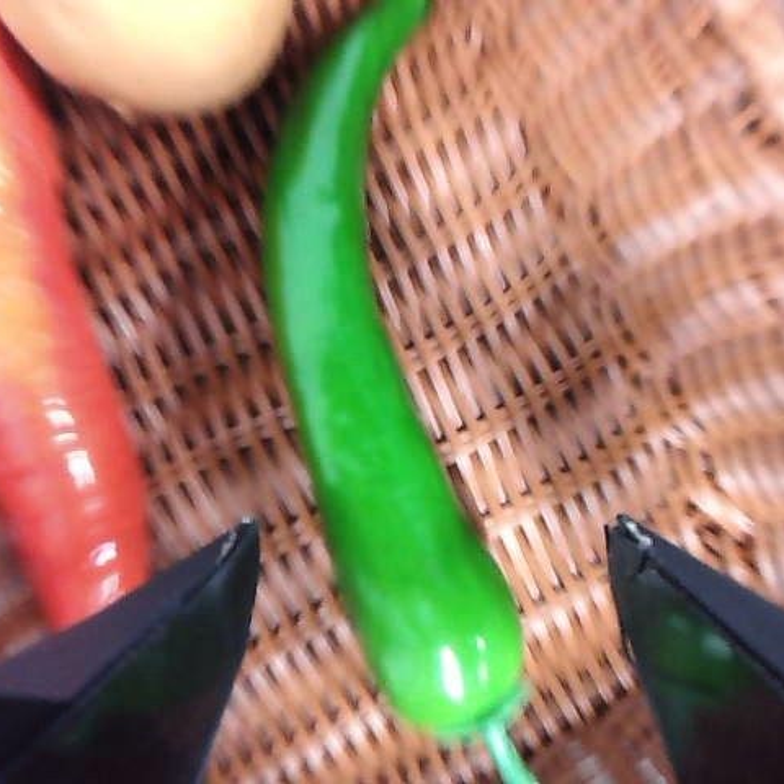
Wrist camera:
Should you shift left or right to be lined up with the round orange fruit seen at (147, 41)?
A) right
B) left

B)

Should you shift left or right to be lined up with the long red-orange vegetable seen at (25, 361)?
A) right
B) left

B)

Should you shift left or right to be lined up with the pepper seen at (368, 425)?
A) right
B) left

B)

